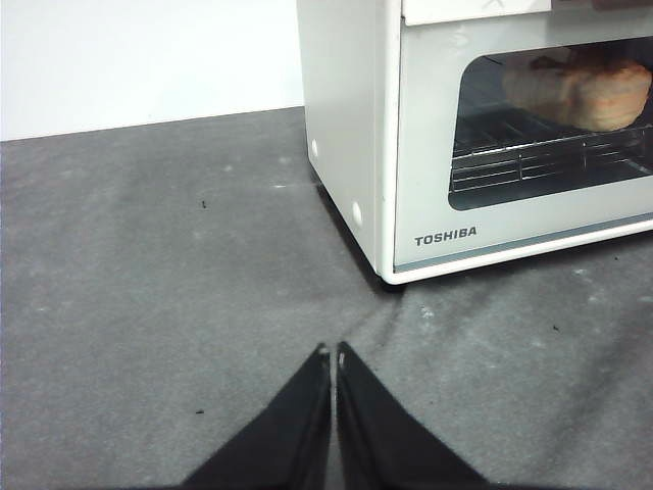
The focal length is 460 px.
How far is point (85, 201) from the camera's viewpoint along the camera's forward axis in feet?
1.521

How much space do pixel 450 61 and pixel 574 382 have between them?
0.183 m

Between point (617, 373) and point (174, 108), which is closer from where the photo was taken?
point (617, 373)

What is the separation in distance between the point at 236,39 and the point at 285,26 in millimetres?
67

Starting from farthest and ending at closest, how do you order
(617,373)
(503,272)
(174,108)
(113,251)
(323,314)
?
1. (174,108)
2. (113,251)
3. (503,272)
4. (323,314)
5. (617,373)

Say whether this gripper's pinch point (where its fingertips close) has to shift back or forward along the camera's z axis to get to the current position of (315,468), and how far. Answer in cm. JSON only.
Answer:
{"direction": "back", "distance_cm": 4.7}

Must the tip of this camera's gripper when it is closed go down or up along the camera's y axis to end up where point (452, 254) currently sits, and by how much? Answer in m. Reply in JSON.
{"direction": "up", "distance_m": 0.021}

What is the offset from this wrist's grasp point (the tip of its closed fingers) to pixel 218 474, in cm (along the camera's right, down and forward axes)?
(-1.7, 0.6, -6.6)

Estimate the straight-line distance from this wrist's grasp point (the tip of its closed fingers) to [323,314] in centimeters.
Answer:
17.7

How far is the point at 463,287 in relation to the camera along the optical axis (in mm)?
327

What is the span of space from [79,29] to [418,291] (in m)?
0.534

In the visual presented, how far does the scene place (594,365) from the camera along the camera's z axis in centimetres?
26.4

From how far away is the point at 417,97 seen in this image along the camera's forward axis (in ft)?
0.758

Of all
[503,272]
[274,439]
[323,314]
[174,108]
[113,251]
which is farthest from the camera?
[174,108]

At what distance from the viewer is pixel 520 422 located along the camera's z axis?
23.6 cm

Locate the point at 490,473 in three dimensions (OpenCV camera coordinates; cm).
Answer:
(7.2, 10.5, 21.4)

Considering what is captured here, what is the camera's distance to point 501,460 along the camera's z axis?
0.219 m

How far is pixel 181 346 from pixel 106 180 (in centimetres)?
29.4

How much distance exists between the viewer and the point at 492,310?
306 millimetres

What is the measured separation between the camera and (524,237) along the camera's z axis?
305mm

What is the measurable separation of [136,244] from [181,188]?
0.107m

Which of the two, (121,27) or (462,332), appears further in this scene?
(121,27)

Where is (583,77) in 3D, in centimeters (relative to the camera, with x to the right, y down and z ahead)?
(16.2, -10.9, 30.2)

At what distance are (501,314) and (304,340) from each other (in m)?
0.129

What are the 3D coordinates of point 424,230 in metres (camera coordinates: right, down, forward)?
(0.055, -0.009, 0.280)

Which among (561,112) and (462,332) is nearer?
(462,332)

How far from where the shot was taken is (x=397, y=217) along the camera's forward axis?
0.881 ft
